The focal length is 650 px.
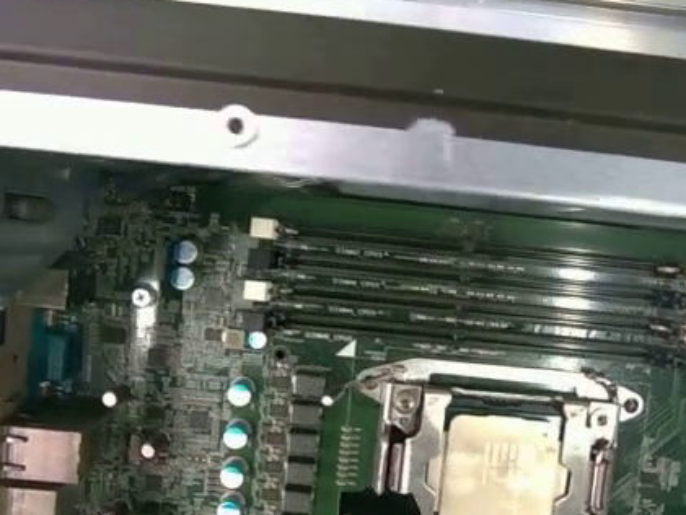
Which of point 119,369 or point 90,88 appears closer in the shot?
point 90,88

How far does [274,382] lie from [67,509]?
81mm

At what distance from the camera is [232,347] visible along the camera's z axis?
0.228 metres

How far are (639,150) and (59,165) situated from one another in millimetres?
133

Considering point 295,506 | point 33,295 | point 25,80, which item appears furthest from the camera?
point 295,506

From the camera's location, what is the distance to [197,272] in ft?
0.747

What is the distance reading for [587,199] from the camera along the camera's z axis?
0.259ft

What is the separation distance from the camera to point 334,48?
0.076 m

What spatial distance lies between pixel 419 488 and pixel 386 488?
12mm

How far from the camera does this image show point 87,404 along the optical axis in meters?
0.221

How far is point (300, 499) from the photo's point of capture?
0.224 metres

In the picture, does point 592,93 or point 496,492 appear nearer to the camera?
point 592,93

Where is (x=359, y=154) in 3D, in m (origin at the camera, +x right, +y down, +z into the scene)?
(0.002, -0.012, 0.078)

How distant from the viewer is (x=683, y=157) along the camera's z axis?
79mm

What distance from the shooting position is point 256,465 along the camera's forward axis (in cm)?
23.0

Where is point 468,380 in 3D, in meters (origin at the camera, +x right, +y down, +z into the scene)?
(0.045, 0.044, 0.229)

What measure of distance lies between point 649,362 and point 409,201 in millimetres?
104

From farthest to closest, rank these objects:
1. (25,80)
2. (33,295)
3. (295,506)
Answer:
(295,506) → (33,295) → (25,80)

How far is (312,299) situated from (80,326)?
0.082m

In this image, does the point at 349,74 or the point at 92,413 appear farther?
the point at 92,413

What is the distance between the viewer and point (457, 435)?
0.224 metres

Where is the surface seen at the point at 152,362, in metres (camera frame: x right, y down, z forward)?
(-0.068, 0.037, 0.228)
